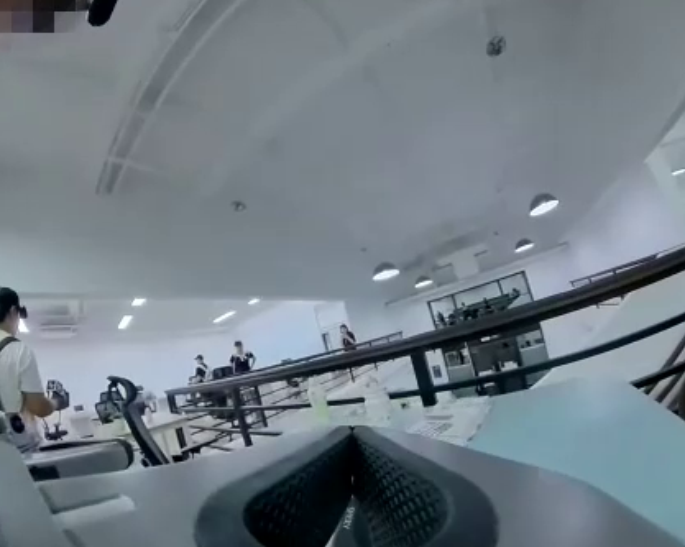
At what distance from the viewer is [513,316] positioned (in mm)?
775

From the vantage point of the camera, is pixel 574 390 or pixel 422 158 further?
pixel 422 158

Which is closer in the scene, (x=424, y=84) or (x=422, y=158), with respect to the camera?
(x=424, y=84)

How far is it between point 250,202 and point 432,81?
3.01 m

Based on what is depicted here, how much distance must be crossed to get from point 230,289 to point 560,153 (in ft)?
20.62

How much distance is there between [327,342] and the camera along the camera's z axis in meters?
5.87

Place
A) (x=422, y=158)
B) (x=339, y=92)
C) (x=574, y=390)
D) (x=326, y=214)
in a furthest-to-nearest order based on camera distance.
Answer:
(x=326, y=214)
(x=422, y=158)
(x=339, y=92)
(x=574, y=390)

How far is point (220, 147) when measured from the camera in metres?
2.72

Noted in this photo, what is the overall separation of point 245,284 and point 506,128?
4756 millimetres

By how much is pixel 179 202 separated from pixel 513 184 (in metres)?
6.05

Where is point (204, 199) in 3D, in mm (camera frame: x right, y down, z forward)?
(-2033, -1122, 3422)

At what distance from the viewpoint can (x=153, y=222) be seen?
112.67 inches

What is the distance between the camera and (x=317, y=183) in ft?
12.47

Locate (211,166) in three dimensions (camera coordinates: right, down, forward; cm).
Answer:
(-167.5, -138.9, 292.4)

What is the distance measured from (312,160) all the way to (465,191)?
10.278 feet

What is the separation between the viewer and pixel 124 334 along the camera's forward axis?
16.575 feet

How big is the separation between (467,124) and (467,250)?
11.941 ft

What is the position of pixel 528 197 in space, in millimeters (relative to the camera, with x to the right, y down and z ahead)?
(4296, -1877, 4932)

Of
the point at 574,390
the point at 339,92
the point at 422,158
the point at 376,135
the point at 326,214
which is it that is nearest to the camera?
the point at 574,390

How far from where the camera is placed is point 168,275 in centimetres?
294.9

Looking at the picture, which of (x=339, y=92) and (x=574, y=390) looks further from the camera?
(x=339, y=92)

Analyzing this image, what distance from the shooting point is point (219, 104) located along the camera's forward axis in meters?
2.21

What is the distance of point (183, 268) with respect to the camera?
3.13 metres
